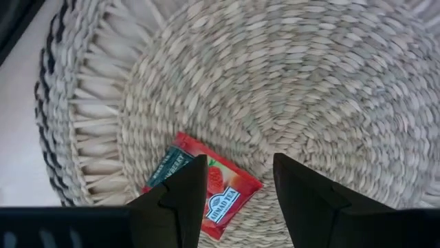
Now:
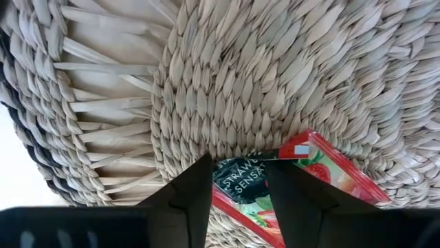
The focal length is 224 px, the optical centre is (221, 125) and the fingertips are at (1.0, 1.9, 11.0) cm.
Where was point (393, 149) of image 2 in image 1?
[261, 144]
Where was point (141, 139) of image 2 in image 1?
[111, 145]
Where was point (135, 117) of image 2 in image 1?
[108, 130]
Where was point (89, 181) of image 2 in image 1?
[76, 178]
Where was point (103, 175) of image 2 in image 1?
[86, 173]
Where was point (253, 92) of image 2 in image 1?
[170, 112]
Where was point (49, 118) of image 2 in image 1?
[60, 132]
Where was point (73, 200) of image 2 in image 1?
[65, 195]
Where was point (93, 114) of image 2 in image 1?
[85, 129]
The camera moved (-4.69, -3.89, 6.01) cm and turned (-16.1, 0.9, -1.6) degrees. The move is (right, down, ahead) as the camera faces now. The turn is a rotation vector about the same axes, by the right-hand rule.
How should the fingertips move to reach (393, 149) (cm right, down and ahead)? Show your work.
In image 1: (261, 144)
Lens distortion: small
Corrected for the turn = (261, 144) rotated by (16.1, -0.9, 1.6) degrees = (258, 82)
Disparity in x = 258 - 393 = -135 px
Pixels from centre = 258 - 221 = 37 px
Depth = (focal length * move right - pixels from centre * move ahead) / disparity = (224 * (-4.69) - 37 * 6.01) / (-135) = (-1050.56 - 222.37) / (-135) = -1272.93 / (-135) = 9.4 cm
Right of the camera: about 7.4 cm
Down from the camera: about 1.0 cm
Offset = (right, down, depth) - fingertips = (7.4, 1.0, 9.4) - (1.0, 1.9, 11.0) = (6.4, -0.9, -1.6) cm
Would closing now pinch that exact spot? no
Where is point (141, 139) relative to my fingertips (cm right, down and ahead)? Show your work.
In image 1: (111, 145)
Lens distortion: small
Corrected for the turn = (111, 145) rotated by (16.1, -0.9, 1.6) degrees = (105, 78)
Disparity in y = 78 - 139 = -61 px
Pixels from centre = 78 - 125 = -47 px
Depth = (focal length * move down - pixels from centre * move ahead) / disparity = (224 * (-3.89) - (-47) * 6.01) / (-61) = (-871.36 - (-282.47)) / (-61) = -588.89 / (-61) = 9.7 cm
Right of the camera = (x - centre x) * depth / focal length = (141 - 221) * 9.7 / 224 = -3.5 cm
Down from the camera = (y - centre y) * depth / focal length = (139 - 125) * 9.7 / 224 = 0.6 cm
Offset = (right, down, depth) - fingertips = (-3.5, 0.6, 9.7) - (1.0, 1.9, 11.0) = (-4.5, -1.3, -1.3) cm
Would closing now pinch that exact spot? maybe
